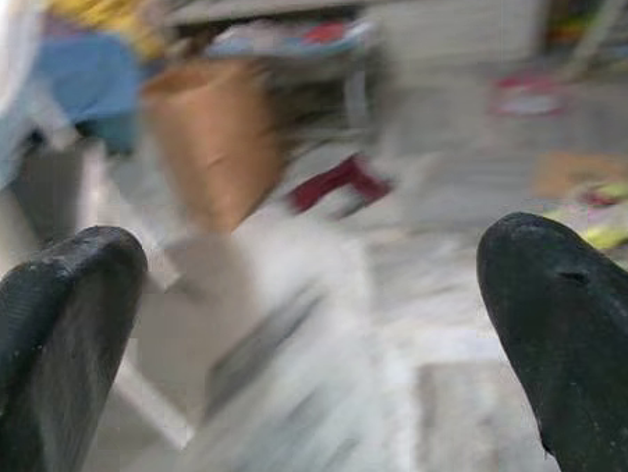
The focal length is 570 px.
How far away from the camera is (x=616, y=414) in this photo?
0.227 ft

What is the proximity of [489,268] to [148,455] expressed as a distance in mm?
950

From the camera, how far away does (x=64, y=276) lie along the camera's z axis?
2.79 inches

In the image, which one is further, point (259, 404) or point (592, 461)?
point (259, 404)

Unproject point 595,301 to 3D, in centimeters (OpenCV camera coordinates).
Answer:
(3.4, 0.8, 7.2)

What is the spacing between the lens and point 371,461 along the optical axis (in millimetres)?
893

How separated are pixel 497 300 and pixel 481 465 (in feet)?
2.878

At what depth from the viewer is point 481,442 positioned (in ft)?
2.973

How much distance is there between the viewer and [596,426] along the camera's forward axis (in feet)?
0.240

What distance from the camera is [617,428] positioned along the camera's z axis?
0.069 meters

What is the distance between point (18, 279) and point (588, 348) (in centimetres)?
7.2

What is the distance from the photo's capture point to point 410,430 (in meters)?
0.927

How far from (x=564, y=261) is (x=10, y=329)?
7.2 cm

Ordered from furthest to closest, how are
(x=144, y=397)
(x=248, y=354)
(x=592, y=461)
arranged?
(x=248, y=354) → (x=144, y=397) → (x=592, y=461)

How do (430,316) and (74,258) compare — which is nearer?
(74,258)

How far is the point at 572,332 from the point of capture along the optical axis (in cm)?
7.6

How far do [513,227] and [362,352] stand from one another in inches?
38.70

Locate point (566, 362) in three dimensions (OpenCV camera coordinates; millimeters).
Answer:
(34, 17, 79)

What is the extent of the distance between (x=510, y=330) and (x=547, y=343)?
12mm

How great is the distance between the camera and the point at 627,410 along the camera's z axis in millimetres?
67

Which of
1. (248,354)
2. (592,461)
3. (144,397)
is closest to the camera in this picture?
(592,461)

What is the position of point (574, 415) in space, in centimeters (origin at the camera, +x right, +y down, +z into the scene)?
(3.4, 2.4, 7.8)
